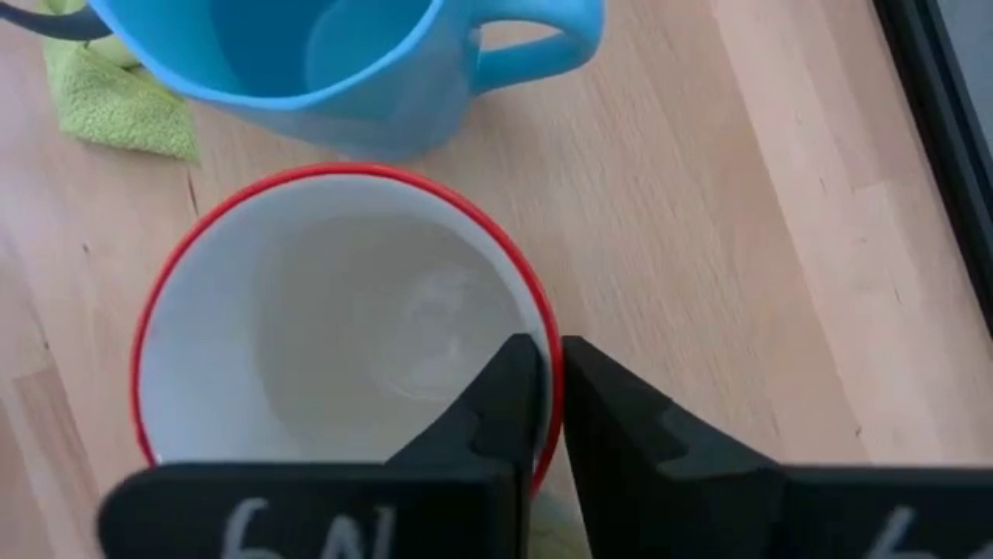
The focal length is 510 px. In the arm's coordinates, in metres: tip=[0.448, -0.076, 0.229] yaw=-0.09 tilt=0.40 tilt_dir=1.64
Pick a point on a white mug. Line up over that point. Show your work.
White mug: pixel (346, 289)
Going straight down, the gripper lands at: (533, 319)
Gap right in the picture ≈ -0.051 m
Gap up in the picture ≈ 0.016 m
Picture right, in the arm's axes = (cos(yaw), sin(yaw)) = (cos(-0.09), sin(-0.09)) = (0.996, -0.090)
Picture up, in the arm's axes = (-sin(yaw), cos(yaw)) = (0.090, 0.996)
Move = gap right × picture right + gap up × picture up = -0.051 × (0.996, -0.090) + 0.016 × (0.090, 0.996) = (-0.049, 0.021) m
Goal = tip + move = (0.448, -0.076) + (-0.049, 0.021) = (0.399, -0.055) m
Distance to move = √((-0.049)² + 0.021²) = 0.053 m
Lined up already (within 0.02 m)? 0.053 ≥ 0.02, so no
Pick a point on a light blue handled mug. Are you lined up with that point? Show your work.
Light blue handled mug: pixel (245, 53)
Going straight down, the gripper lands at: (533, 319)
Gap right in the picture ≈ -0.090 m
Gap up in the picture ≈ 0.088 m
Picture right, in the arm's axes = (cos(yaw), sin(yaw)) = (cos(-0.09), sin(-0.09)) = (0.996, -0.090)
Picture up, in the arm's axes = (-sin(yaw), cos(yaw)) = (0.090, 0.996)
Move = gap right × picture right + gap up × picture up = -0.090 × (0.996, -0.090) + 0.088 × (0.090, 0.996) = (-0.082, 0.096) m
Goal = tip + move = (0.448, -0.076) + (-0.082, 0.096) = (0.366, 0.020) m
Distance to move = √((-0.082)² + 0.096²) = 0.126 m
Lined up (within 0.02 m)? 0.126 ≥ 0.02, so no
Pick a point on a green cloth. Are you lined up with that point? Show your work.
Green cloth: pixel (118, 111)
Going straight down, the gripper lands at: (533, 319)
Gap right in the picture ≈ -0.272 m
Gap up in the picture ≈ 0.135 m
Picture right, in the arm's axes = (cos(yaw), sin(yaw)) = (cos(-0.09), sin(-0.09)) = (0.996, -0.090)
Picture up, in the arm's axes = (-sin(yaw), cos(yaw)) = (0.090, 0.996)
Move = gap right × picture right + gap up × picture up = -0.272 × (0.996, -0.090) + 0.135 × (0.090, 0.996) = (-0.259, 0.159) m
Goal = tip + move = (0.448, -0.076) + (-0.259, 0.159) = (0.189, 0.083) m
Distance to move = √((-0.259)² + 0.159²) = 0.304 m
Lined up (within 0.02 m)? 0.304 ≥ 0.02, so no
